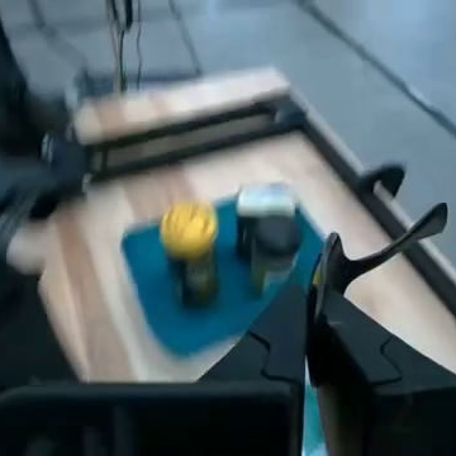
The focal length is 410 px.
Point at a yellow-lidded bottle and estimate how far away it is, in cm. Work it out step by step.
Pixel: (189, 223)
Edge pixels: (167, 254), (213, 254)
Size in the image = 213 - 167 = 46 px
Actual size: about 4.0 cm
Distance from the camera = focal length * actual size / size in the image = 410 * 4.0 / 46 = 35.7 cm
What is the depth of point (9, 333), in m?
0.193
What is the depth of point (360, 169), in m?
0.550
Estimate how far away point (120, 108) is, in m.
0.612
